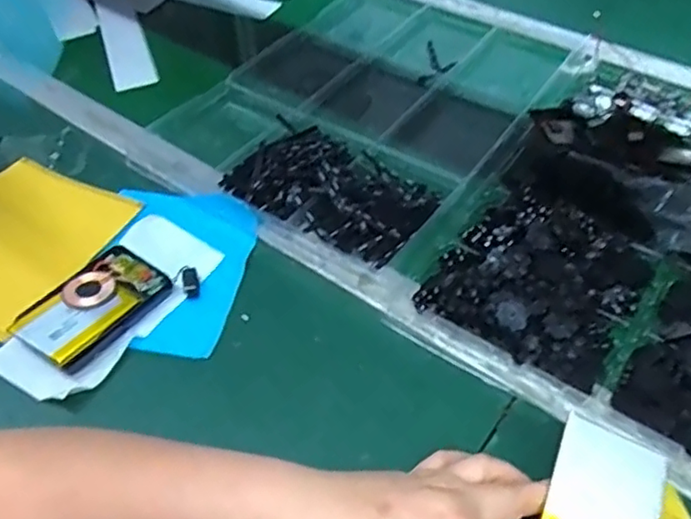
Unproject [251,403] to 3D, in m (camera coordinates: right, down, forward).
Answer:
(-0.069, 0.105, 0.447)

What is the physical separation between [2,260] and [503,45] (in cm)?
58.7

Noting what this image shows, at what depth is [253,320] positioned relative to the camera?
488 millimetres

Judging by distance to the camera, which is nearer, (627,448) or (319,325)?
(627,448)

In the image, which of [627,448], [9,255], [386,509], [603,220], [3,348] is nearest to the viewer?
[386,509]

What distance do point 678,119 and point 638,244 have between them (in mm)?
194

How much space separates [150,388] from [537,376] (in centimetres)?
27.7

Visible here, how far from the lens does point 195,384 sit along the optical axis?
17.81 inches

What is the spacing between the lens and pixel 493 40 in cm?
71.4

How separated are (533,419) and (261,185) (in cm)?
30.0

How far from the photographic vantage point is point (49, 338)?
450mm

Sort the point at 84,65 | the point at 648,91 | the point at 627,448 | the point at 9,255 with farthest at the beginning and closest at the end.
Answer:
the point at 84,65, the point at 648,91, the point at 9,255, the point at 627,448

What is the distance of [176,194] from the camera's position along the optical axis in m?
0.581

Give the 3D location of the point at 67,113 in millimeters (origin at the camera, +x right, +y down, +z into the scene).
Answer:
(-307, -161, 666)

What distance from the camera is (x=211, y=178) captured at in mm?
577

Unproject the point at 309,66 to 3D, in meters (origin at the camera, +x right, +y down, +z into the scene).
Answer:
(-0.046, -0.247, 0.778)

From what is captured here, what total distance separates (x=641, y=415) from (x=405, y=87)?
45.9cm

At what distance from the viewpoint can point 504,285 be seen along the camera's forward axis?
462mm

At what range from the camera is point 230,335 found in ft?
1.567

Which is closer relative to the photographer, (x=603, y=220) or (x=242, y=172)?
(x=603, y=220)

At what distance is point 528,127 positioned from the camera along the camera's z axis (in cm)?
61.0

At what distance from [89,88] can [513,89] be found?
0.555 meters

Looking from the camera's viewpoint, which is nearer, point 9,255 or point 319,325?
point 319,325
